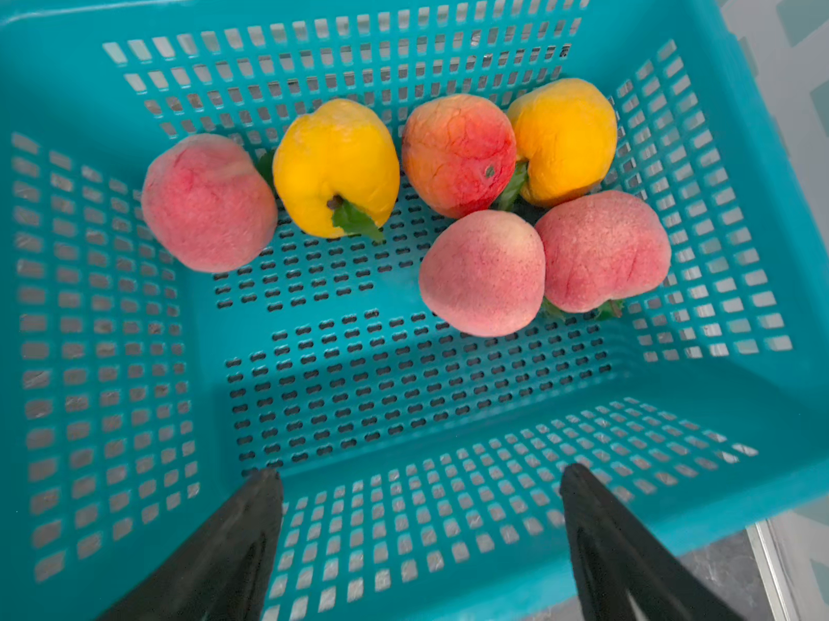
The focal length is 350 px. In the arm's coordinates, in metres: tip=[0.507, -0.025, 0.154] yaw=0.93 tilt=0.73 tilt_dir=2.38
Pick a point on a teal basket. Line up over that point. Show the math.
Teal basket: at (818, 429)
Where the gripper would land: (399, 440)
Gap right in the image ≈ 0.178 m
Gap up in the image ≈ 0.013 m
Image right, in the arm's axes = (cos(yaw), sin(yaw)) = (cos(0.93), sin(0.93)) = (0.598, 0.802)
Image up, in the arm's axes = (-sin(yaw), cos(yaw)) = (-0.802, 0.598)
Move = gap right · image right + gap up · image up = 0.178 · (0.598, 0.802) + 0.013 · (-0.802, 0.598) = (0.096, 0.151) m
Target = tip + move = (0.507, -0.025) + (0.096, 0.151) = (0.603, 0.126) m
Distance to move = √(0.096² + 0.151²) = 0.179 m
Already lined up (within 0.02 m)? 0.179 ≥ 0.02, so no
